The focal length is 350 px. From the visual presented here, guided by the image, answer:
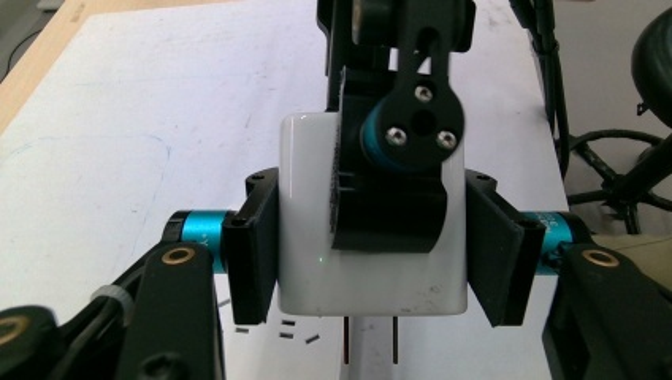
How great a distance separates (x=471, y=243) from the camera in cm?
8.7

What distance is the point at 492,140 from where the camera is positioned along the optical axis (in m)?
0.252

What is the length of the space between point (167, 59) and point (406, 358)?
360 millimetres

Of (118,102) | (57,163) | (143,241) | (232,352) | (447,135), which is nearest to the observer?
(447,135)

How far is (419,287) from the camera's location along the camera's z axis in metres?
0.087

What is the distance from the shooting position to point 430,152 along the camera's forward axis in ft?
0.231

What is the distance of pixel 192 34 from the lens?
0.374m

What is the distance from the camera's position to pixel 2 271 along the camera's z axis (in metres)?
0.264

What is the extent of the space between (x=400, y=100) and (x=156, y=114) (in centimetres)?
31.6

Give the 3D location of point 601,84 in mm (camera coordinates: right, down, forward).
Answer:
(789, -314, 1014)

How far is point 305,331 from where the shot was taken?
7.10 inches

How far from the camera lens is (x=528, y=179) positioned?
0.762ft

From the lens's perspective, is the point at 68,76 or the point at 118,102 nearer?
the point at 118,102

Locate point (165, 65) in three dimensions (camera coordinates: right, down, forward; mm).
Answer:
(-177, -129, 355)

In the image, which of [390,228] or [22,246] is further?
[22,246]

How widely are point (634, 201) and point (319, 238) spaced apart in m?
0.936

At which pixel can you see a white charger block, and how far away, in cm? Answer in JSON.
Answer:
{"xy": [370, 281], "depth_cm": 8.7}

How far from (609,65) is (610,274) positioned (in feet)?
4.325
